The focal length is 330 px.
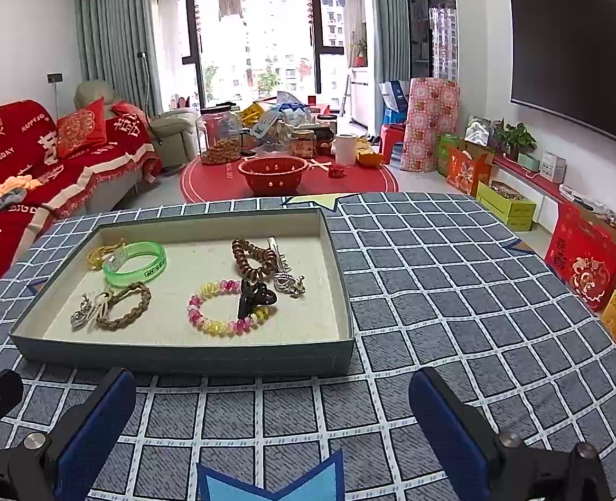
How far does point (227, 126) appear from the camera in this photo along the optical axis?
4.131ft

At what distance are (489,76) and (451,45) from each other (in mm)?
396

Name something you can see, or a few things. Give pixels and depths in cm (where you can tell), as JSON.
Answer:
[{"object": "brown coil band", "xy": [251, 256]}, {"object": "green bangle", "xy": [135, 264]}, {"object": "black clip", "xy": [254, 295], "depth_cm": 26.7}, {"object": "shallow grey-green tray", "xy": [185, 356], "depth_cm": 19.8}, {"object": "pink-yellow bead bracelet", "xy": [222, 311]}, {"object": "braided brown bracelet", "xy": [124, 309]}]

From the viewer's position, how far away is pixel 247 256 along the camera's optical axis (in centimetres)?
35.2

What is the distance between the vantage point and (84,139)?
1666 millimetres

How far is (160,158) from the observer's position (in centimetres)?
228.6

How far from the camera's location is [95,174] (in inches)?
52.93

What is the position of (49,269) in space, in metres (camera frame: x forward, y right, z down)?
(0.338, -0.347, 0.018)

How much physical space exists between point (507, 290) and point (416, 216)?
7.21 inches

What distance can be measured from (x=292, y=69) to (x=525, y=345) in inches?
188.57

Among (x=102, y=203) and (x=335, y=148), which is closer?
(x=335, y=148)

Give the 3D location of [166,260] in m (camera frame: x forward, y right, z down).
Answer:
(0.335, -0.156, 0.009)

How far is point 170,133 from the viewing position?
2.225 metres

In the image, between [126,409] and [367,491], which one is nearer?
[126,409]

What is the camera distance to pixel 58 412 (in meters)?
0.168

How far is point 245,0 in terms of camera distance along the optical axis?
3.446 m

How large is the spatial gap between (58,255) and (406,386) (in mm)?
472

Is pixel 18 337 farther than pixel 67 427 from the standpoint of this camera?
Yes
